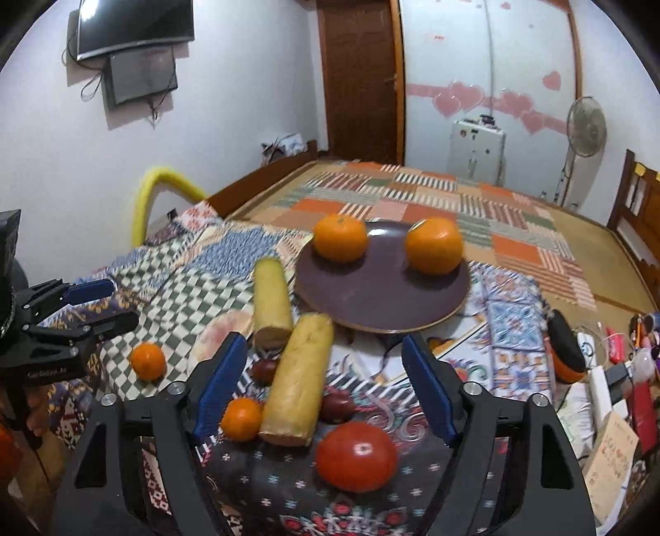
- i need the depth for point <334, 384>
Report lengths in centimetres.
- 19.2 cm
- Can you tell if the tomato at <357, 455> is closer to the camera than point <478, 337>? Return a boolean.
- True
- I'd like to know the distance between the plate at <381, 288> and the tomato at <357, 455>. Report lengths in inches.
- 7.1 in
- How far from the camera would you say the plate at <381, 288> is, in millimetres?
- 263 mm
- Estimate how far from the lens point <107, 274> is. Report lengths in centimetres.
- 32.8 cm
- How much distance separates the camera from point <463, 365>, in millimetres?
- 191 mm
